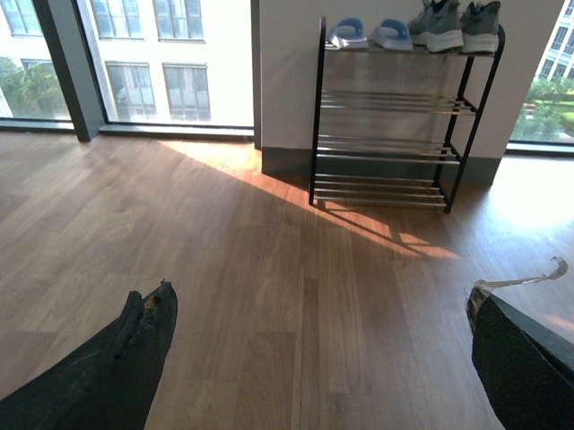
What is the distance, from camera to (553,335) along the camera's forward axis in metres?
0.077

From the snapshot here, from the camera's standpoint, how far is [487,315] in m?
0.089

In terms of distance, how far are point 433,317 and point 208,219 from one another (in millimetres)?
670

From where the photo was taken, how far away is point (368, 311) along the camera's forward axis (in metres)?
0.777

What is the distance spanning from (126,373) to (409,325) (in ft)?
2.480

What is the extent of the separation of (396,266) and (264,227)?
0.384 m

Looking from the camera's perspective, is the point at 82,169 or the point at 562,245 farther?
the point at 82,169

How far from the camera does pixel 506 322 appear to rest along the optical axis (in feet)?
0.272

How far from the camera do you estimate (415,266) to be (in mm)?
906

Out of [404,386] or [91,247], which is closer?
[404,386]

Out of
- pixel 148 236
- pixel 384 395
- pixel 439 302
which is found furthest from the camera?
pixel 148 236

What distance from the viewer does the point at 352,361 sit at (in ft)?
2.215

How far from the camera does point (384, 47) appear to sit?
1.007 meters

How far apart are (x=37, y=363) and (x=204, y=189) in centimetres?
71.7

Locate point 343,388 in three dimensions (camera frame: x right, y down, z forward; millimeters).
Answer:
(100, 299, 633)

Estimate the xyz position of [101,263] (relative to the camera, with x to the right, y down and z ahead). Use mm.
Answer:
(-468, 111, 901)

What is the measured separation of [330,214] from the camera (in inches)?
43.77
